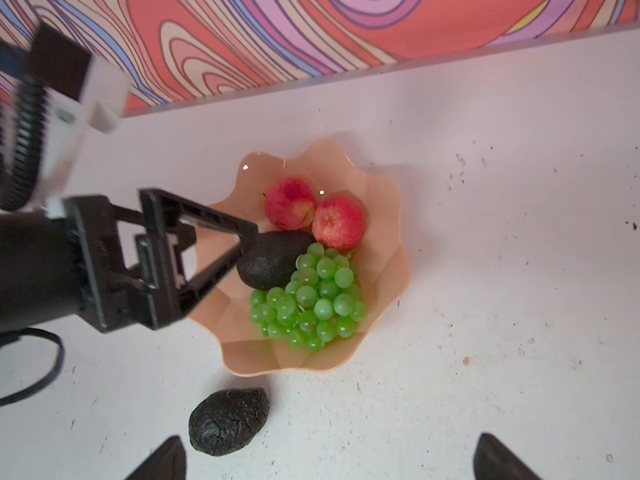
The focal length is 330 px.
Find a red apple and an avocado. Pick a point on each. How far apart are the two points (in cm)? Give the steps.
Red apple: at (290, 199), depth ≈ 35.5 cm
Avocado: at (267, 264), depth ≈ 34.7 cm
Difference across the image ≈ 7.0 cm
Depth difference = 35.5 − 34.7 = 0.8 cm
Straight-line distance = √(difference across the image² + depth difference²) = √(7.0² + 0.8²) = 7.0 cm
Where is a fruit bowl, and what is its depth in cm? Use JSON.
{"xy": [254, 355], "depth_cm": 32.5}
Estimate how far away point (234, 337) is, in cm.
34.4
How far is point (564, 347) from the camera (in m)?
0.31
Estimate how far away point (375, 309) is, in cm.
31.5
